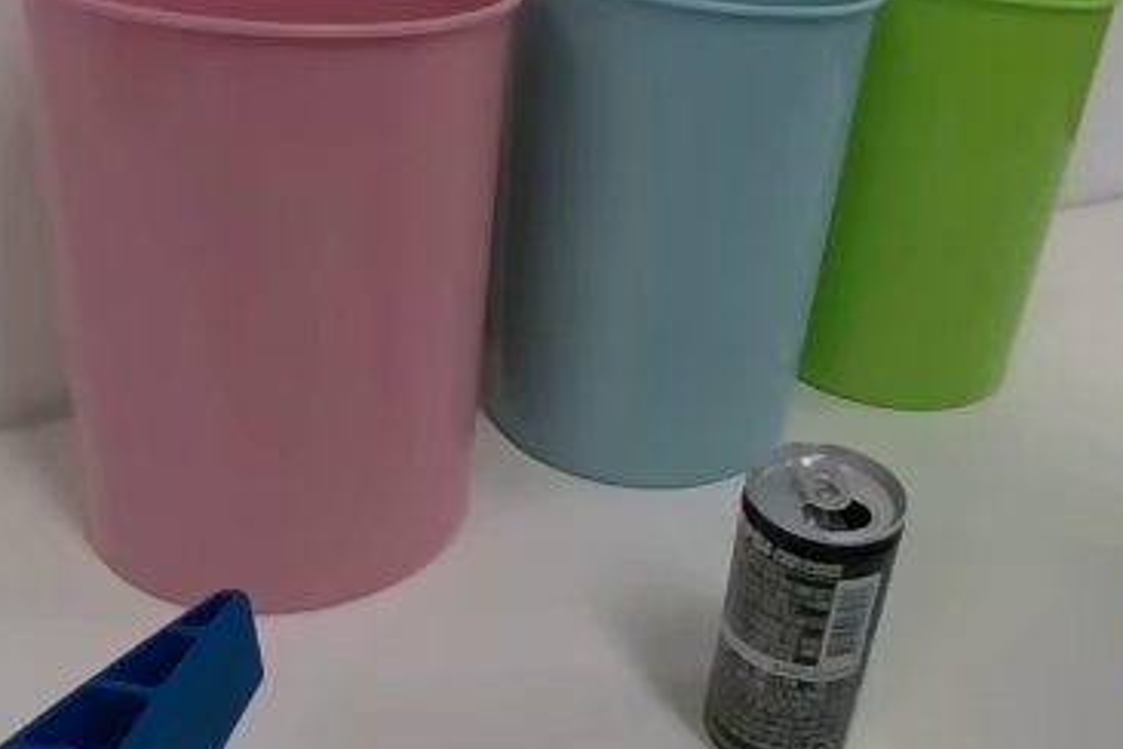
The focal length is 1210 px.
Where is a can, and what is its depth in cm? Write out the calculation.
Pixel: (814, 554)
Edge pixels: (727, 597), (875, 624)
Size in pixels = sqrt((875 - 727)^2 + (624 - 597)^2) = 150 px
True size ≈ 4.8 cm
Distance = focal length * true size / size in pixels = 1210 * 4.8 / 150 = 38.7 cm
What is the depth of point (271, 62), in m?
0.349
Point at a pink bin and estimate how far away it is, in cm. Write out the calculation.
Pixel: (274, 213)
Edge pixels: (55, 243), (483, 285)
Size in pixels = sqrt((483 - 55)^2 + (285 - 243)^2) = 430 px
True size ≈ 14.3 cm
Distance = focal length * true size / size in pixels = 1210 * 14.3 / 430 = 40.2 cm
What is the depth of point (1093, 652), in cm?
48.2
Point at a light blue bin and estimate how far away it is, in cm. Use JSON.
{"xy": [673, 151], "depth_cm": 47.6}
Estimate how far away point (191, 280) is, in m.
0.381
